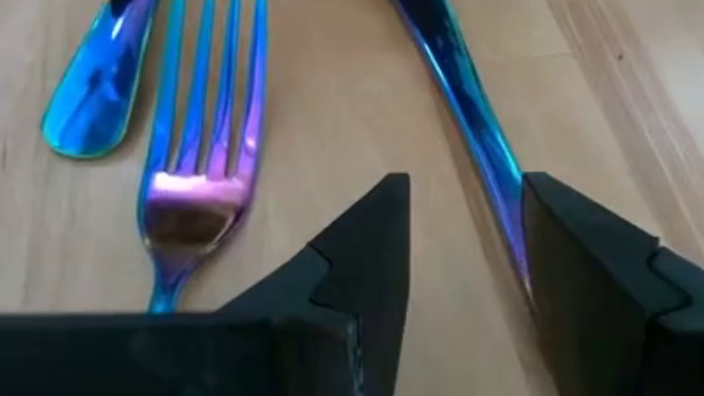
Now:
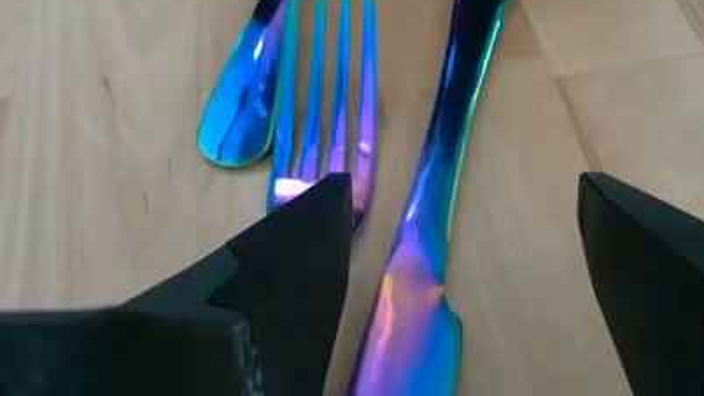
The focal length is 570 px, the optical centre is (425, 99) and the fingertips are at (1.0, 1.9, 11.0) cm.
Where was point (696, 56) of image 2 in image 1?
[561, 56]
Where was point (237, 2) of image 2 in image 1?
out of view
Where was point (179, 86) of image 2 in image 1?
[20, 72]
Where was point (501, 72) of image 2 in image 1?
[378, 66]
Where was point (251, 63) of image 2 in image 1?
[106, 48]
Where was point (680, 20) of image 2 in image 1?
[549, 20]
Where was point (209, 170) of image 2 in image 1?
[51, 162]
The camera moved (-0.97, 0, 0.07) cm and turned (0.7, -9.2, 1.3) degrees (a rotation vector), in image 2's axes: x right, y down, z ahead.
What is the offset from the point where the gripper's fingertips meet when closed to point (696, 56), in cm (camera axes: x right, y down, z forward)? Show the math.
Match in image 1: (561, 56)
Lens distortion: small
Without the rotation = (561, 56) rotated by (-0.7, 9.2, -1.3) degrees = (661, 57)
Shift in x = 661 - 696 = -35 px
Pixels from centre = 661 - 425 = 236 px
Depth = (focal length * move right - pixels from centre * move ahead) / shift = (570 * (-0.97) - 236 * 0.07) / (-35) = (-552.9 - 16.52) / (-35) = -569.42 / (-35) = 16.3 cm
Right of the camera = (x - centre x) * depth / focal length = (696 - 425) * 16.3 / 570 = 7.7 cm
Down from the camera = (y - centre y) * depth / focal length = (56 - 99) * 16.3 / 570 = -1.2 cm
From the fingertips = (right, down, depth) - fingertips = (7.7, -1.2, 16.3) - (1.0, 1.9, 11.0) = (6.7, -3.1, 5.3) cm
Between the fingers? no
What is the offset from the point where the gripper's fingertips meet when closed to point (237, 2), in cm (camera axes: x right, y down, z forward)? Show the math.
Match in image 1: out of view, so can't triangulate
Estimated depth ≈ 16.6 cm
Right of the camera = (x - centre x) * depth / focal length = (237 - 425) * 16.6 / 570 = -5.5 cm
Down from the camera = (y - centre y) * depth / focal length = (2 - 99) * 16.6 / 570 = -2.8 cm
From the fingertips = (right, down, depth) - fingertips = (-5.5, -2.8, 16.6) - (1.0, 1.9, 11.0) = (-6.5, -4.7, 5.6) cm
Between the fingers? no
